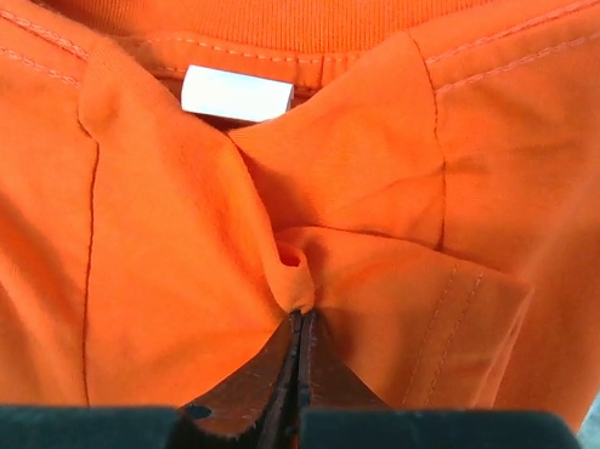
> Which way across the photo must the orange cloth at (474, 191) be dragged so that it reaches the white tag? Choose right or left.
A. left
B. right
A.
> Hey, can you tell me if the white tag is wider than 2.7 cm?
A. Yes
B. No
B.
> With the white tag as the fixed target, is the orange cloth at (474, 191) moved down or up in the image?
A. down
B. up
B.
